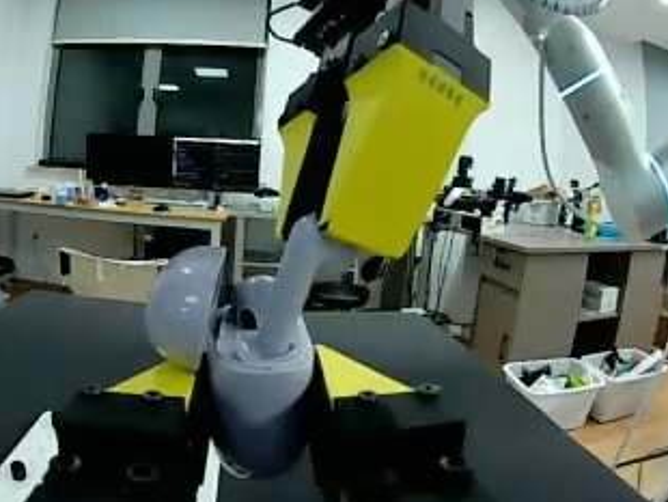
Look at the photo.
| the spot at <460, 169> camera depth | 2.3 m |
| nearer the camera, the spot at <520, 164> or the spot at <559, 315> | The spot at <559, 315> |
| estimated depth of the spot at <31, 266> | 2.6 m |
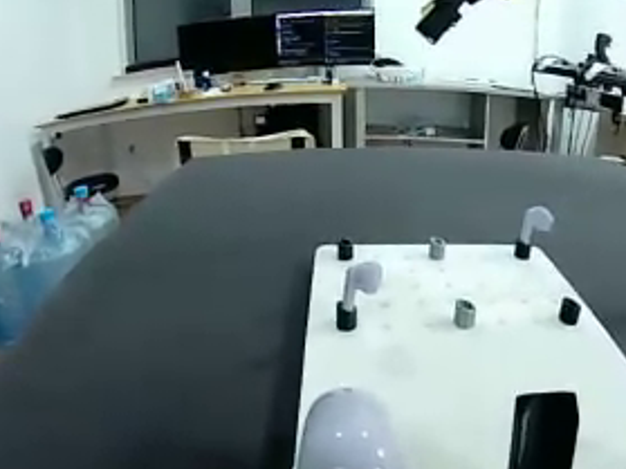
| the spot at <404, 19> camera depth | 2.6 m |
| nearer the camera, the spot at <120, 317> or the spot at <59, 396> | The spot at <59, 396> |
| estimated depth of the spot at <427, 391> | 0.2 m |
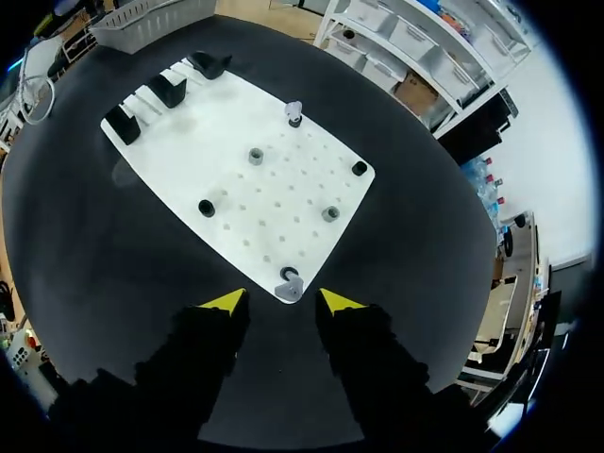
| the spot at <351, 223> camera depth | 0.2 m |
| estimated depth of the spot at <215, 86> | 0.2 m |
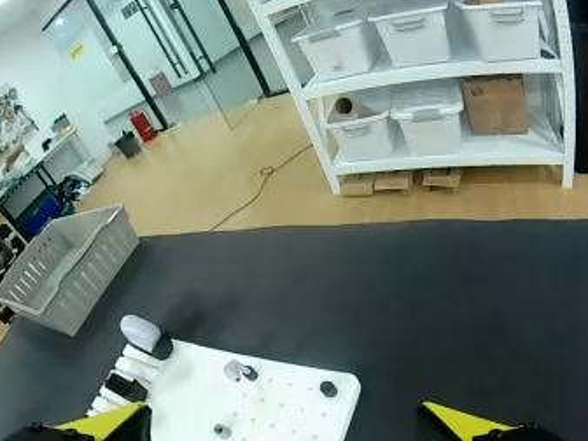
| the spot at <202, 184> camera depth | 2.7 m |
| estimated depth of the spot at <146, 340> | 0.3 m |
